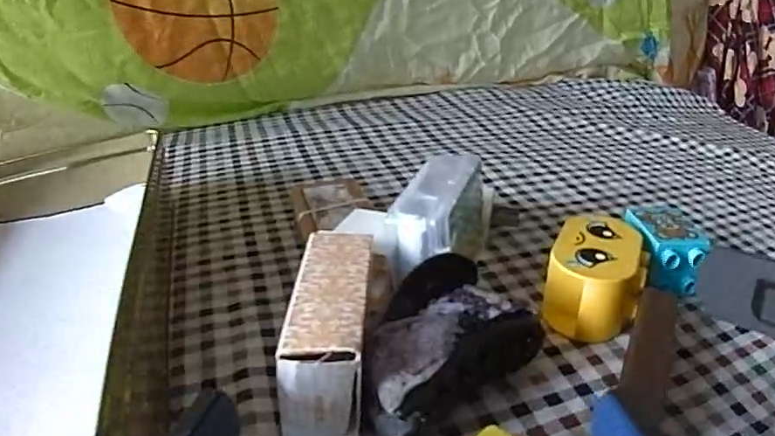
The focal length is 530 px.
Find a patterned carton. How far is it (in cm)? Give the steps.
Location: (330, 329)
Endpoints: (279, 335), (364, 343)
Apparent size = √((364 - 279)² + (343 - 335)²) = 85 px
Physical size ≈ 2.6 cm
Distance = focal length · physical size / apparent size = 530 · 2.6 / 85 = 16.2 cm
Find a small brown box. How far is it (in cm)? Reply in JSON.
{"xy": [330, 199], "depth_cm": 30.1}
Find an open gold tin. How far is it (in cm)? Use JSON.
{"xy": [114, 320], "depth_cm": 14.1}
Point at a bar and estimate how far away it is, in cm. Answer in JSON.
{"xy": [648, 356], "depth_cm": 17.0}
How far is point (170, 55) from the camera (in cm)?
41.7
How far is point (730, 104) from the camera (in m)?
0.715
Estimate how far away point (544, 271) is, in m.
0.267
